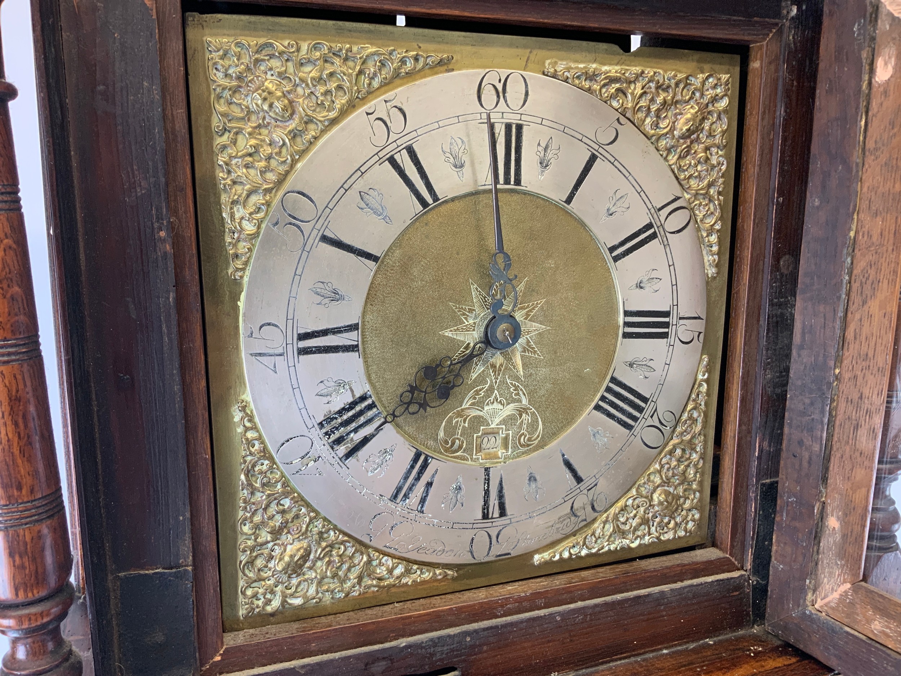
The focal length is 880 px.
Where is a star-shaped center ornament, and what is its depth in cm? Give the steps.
Position in the image: (479, 323)
Endpoints: (440, 332), (540, 352)
Apparent size = √((540 - 440)² + (352 - 332)²) = 102 px
Physical size ≈ 5.2 cm
Distance from the camera = focal length · physical size / apparent size = 880 · 5.2 / 102 = 44.9 cm
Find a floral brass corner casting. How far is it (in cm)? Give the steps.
Position in the image: (284, 114)
Endpoints: (221, 199), (343, 46)
Apparent size = √((343 - 221)² + (199 - 46)²) = 196 px
Physical size ≈ 9.0 cm
Distance from the camera = focal length · physical size / apparent size = 880 · 9.0 / 196 = 40.4 cm
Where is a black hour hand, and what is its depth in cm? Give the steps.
Position in the image: (434, 383)
Endpoints: (386, 421), (485, 343)
Apparent size = √((485 - 386)² + (421 - 343)²) = 126 px
Physical size ≈ 6.3 cm
Distance from the camera = focal length · physical size / apparent size = 880 · 6.3 / 126 = 44.0 cm
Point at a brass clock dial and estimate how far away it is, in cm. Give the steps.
Position in the image: (433, 297)
Endpoints: (376, 546), (574, 88)
Apparent size = √((574 - 376)² + (546 - 88)²) = 499 px
Physical size ≈ 25.2 cm
Distance from the camera = focal length · physical size / apparent size = 880 · 25.2 / 499 = 44.4 cm
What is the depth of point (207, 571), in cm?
41.4
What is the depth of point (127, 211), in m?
0.379
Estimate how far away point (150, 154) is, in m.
0.378
